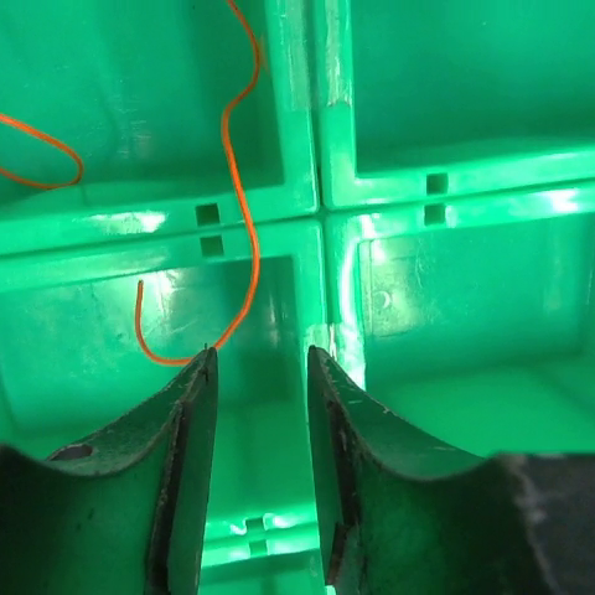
<question>The green tray at <476, 96> sideways from the fingers: how far?</question>
<answer>right 97 mm</answer>
<question>Along the gripper's pointing direction, would the green tray at <476, 96> lie beyond a 300 mm advance?</question>
<answer>nope</answer>
